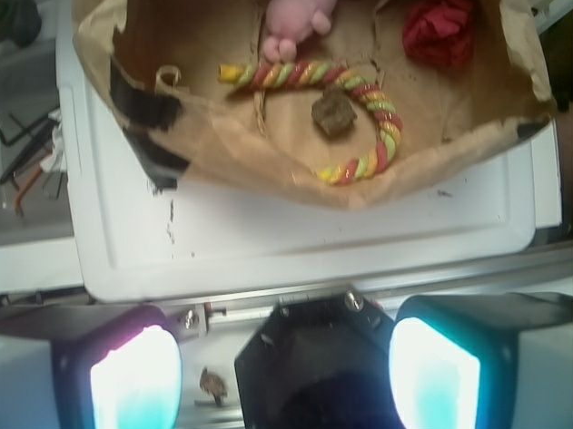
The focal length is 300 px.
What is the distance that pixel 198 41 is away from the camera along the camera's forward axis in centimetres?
24.4

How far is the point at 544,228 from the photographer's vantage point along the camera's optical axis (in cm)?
27.4

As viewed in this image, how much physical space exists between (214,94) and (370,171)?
144 mm

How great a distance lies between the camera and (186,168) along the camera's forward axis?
200mm

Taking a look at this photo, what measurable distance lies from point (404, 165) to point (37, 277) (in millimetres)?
332

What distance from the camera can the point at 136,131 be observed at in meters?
0.14

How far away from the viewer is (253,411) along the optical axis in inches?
8.75

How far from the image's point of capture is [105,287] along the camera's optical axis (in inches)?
9.93

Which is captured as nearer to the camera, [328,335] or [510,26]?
[510,26]

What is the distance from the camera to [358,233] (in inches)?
10.41

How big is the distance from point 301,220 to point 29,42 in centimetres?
31.1

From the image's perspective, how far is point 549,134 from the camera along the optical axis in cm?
27.4

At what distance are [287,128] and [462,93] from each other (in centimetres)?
15.0

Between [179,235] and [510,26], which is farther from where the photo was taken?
[179,235]

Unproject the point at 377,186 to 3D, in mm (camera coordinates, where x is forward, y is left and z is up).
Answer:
(134, -40, 12)

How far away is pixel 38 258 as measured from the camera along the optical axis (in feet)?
0.87

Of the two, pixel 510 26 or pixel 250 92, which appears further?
pixel 250 92

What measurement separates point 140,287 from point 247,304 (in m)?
0.10

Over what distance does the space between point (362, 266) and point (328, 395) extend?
0.11 m

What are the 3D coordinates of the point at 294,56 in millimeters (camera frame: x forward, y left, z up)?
(240, -7, 128)

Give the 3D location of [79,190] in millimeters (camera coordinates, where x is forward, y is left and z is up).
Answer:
(246, 179, 21)
